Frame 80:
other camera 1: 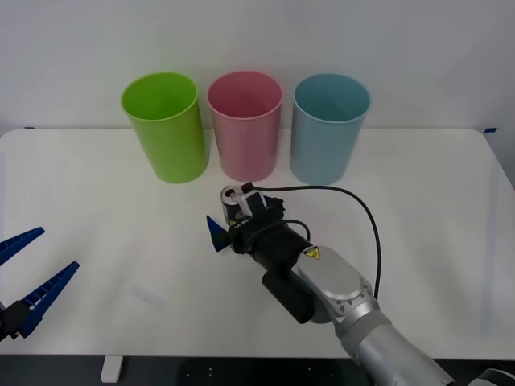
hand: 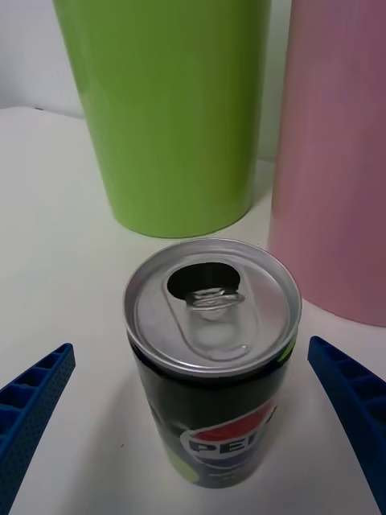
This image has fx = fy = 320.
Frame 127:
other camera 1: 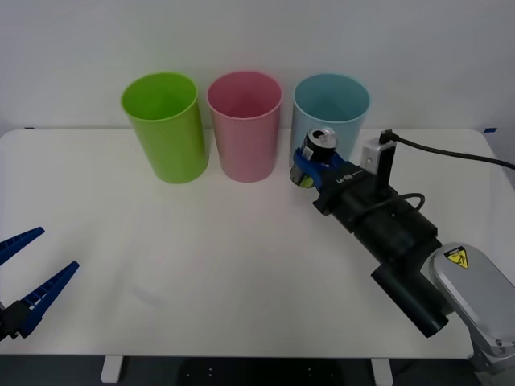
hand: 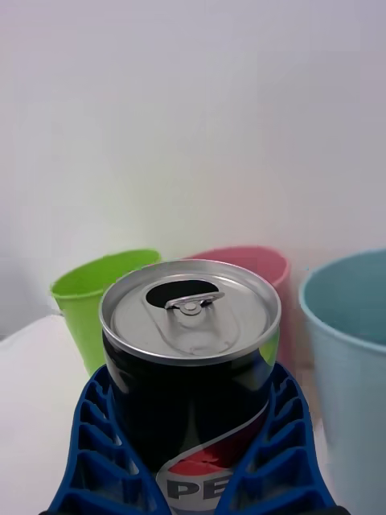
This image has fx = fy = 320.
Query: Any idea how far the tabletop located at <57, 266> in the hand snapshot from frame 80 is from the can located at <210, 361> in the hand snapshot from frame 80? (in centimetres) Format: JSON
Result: {"value_cm": 22.0}
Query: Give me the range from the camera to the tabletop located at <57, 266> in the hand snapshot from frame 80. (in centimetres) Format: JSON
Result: {"value_cm": 26.3}
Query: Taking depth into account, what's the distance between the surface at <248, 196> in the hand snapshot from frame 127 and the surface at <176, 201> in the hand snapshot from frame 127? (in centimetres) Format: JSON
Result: {"value_cm": 12.0}
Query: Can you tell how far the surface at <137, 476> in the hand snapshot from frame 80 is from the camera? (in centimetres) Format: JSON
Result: {"value_cm": 14.6}
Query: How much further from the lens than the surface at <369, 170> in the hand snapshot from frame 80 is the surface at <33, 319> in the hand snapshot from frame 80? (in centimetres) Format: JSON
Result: {"value_cm": 7.3}
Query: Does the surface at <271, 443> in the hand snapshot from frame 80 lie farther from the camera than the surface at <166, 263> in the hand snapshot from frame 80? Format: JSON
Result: {"value": true}
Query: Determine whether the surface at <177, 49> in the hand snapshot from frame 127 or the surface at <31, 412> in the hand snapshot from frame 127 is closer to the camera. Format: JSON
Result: {"value": "surface at <177, 49> in the hand snapshot from frame 127"}
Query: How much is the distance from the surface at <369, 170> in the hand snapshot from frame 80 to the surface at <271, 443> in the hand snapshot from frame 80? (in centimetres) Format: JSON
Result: {"value_cm": 14.0}
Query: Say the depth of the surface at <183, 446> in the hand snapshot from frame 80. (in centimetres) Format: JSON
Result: {"value_cm": 10.9}
